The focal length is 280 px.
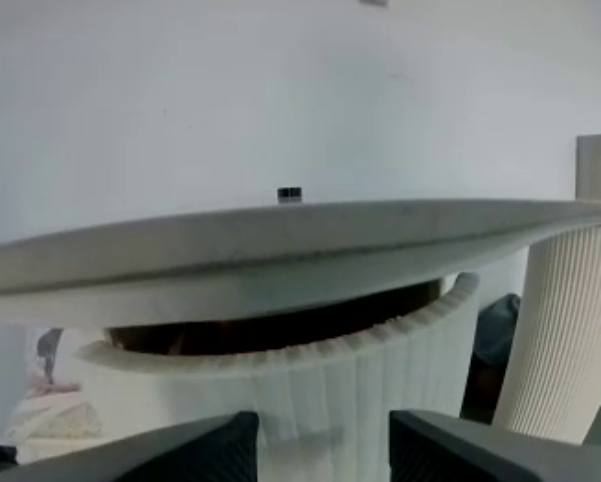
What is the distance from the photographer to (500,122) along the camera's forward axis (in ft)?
2.524

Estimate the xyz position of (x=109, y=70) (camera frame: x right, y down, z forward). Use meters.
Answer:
(-0.440, -0.402, 0.540)

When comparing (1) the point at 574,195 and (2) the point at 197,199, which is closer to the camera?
(2) the point at 197,199

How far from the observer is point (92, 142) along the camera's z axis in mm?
553

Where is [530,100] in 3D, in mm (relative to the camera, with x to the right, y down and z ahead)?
(823, -553, 791)

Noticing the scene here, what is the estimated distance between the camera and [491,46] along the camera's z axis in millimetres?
733

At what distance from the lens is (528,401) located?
1.640 ft

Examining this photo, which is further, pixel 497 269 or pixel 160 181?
pixel 497 269

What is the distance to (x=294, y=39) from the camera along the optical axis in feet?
2.029

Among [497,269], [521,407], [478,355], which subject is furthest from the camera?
[497,269]

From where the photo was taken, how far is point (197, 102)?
594 millimetres

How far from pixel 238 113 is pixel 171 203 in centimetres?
25.0

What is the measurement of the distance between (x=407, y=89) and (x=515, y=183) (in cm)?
51.4

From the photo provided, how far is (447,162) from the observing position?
29.15 inches

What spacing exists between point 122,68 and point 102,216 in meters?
0.340

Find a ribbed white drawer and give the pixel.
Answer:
(307, 383)

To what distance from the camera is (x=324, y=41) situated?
2.075 ft

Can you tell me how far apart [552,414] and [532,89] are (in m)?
1.096
